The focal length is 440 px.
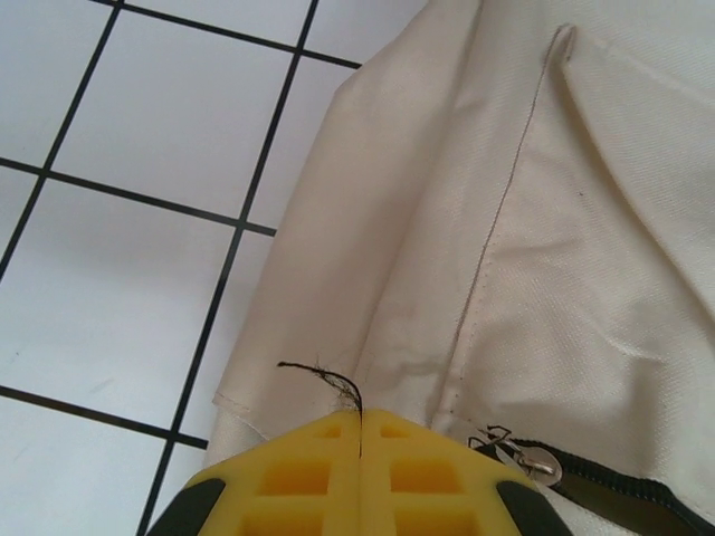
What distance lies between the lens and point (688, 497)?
0.434 feet

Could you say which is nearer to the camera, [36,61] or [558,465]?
[558,465]

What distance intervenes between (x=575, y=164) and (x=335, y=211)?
8.5cm

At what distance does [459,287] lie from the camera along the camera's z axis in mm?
145

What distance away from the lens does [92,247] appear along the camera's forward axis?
206 mm

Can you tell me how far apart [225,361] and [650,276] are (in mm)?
171

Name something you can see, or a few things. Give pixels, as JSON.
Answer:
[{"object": "dark thread", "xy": [324, 374]}]

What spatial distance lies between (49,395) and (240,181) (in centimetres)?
12.8

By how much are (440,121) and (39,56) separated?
213mm

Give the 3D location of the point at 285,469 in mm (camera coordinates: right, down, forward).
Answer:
(-11, 32, 72)

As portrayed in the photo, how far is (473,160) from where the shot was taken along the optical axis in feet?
0.479

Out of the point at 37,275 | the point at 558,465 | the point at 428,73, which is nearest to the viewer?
the point at 558,465

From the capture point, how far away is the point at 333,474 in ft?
0.221

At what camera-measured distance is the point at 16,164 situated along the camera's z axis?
0.213 metres

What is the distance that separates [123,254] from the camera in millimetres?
206

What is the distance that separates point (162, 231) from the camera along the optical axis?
210mm

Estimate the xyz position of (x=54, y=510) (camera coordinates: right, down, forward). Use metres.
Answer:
(-0.125, 0.100, 0.182)

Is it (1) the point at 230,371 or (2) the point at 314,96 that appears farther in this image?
(2) the point at 314,96
